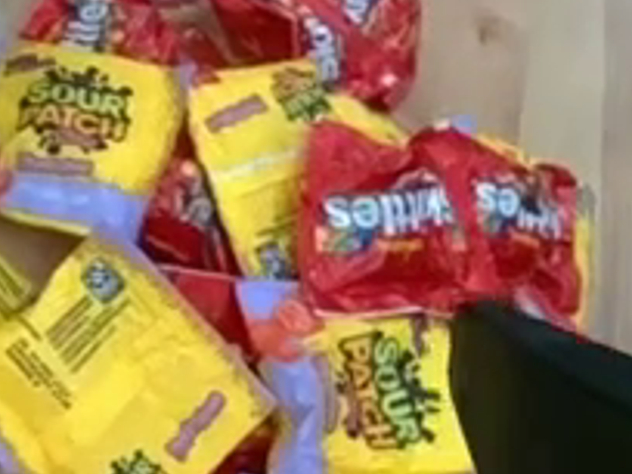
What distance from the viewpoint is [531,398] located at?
10.3 cm

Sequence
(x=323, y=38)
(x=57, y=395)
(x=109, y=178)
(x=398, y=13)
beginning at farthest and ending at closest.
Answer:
(x=398, y=13), (x=323, y=38), (x=109, y=178), (x=57, y=395)

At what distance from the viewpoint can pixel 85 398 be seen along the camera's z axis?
0.969 feet

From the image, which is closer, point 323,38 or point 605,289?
point 323,38

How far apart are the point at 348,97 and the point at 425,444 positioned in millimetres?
137

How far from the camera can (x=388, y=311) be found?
34.8 centimetres

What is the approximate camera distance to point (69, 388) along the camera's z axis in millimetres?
294

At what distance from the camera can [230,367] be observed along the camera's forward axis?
0.315 meters

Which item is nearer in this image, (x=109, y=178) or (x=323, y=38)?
(x=109, y=178)

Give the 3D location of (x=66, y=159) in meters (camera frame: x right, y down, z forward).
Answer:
(-0.081, -0.025, 0.318)

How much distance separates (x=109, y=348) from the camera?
0.995 ft

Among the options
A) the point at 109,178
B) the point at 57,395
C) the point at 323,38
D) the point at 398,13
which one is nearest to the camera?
the point at 57,395

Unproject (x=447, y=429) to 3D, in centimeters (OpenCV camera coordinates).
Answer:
(4.0, 6.1, 34.5)

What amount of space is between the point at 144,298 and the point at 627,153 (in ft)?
1.017

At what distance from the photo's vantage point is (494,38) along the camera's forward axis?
0.521 m

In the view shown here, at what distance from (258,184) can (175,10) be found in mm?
97

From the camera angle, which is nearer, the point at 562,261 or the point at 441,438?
the point at 441,438

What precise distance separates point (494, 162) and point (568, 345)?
0.330m

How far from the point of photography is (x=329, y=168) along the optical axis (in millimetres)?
351

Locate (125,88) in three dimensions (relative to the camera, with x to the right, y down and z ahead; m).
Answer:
(-0.066, -0.052, 0.344)

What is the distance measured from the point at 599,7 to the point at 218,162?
1.053 ft

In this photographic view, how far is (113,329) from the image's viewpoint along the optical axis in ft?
1.001

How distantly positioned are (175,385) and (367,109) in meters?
0.177
